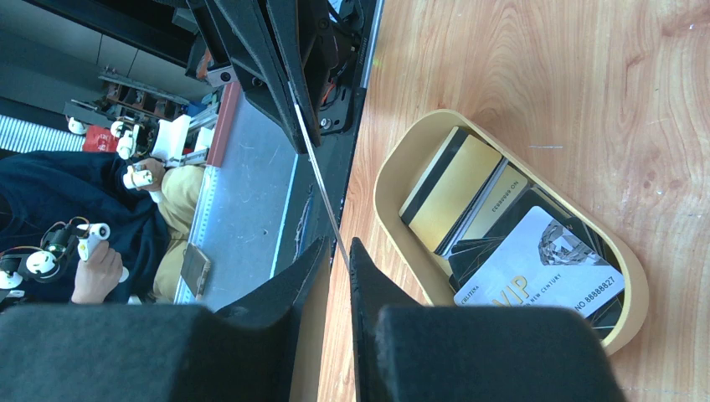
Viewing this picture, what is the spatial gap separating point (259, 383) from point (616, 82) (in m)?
0.255

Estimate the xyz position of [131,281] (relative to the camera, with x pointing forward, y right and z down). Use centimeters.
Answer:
(102.7, -63.2, 23.7)

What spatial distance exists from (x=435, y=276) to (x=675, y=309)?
127 mm

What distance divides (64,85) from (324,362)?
4.338 m

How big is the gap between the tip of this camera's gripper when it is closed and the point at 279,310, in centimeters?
7.4

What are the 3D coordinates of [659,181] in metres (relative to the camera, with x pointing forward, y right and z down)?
(0.188, 0.162, -0.009)

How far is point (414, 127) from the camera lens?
0.280 m

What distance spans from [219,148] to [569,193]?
2.287 feet

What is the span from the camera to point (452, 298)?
0.801 ft

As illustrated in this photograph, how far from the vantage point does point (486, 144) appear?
0.257 m

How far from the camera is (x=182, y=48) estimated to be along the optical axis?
375.2 centimetres

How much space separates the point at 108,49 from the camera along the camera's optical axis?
352.7 cm

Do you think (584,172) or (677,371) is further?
(584,172)

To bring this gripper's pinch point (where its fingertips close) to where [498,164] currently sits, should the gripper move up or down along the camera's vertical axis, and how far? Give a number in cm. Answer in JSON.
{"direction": "up", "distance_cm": 4.3}

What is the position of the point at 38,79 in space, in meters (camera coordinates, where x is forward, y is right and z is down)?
(3.319, -2.919, -1.115)

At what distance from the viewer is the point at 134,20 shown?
3542mm

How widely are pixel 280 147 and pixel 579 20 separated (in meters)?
0.415

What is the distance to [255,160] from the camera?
2.055 ft

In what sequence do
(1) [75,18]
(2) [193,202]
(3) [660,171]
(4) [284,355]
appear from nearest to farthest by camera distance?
1. (4) [284,355]
2. (3) [660,171]
3. (2) [193,202]
4. (1) [75,18]

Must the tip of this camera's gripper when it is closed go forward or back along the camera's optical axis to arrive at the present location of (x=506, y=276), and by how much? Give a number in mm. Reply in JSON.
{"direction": "forward", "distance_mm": 57}

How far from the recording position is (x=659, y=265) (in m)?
0.181

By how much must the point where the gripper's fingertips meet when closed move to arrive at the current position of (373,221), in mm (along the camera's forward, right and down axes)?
(209, 27, 3)

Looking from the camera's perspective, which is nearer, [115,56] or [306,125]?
[306,125]

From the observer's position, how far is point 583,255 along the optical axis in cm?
17.4

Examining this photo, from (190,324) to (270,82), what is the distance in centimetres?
14.2

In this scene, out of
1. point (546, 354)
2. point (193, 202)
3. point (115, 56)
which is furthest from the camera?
point (115, 56)

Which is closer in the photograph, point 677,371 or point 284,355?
point 284,355
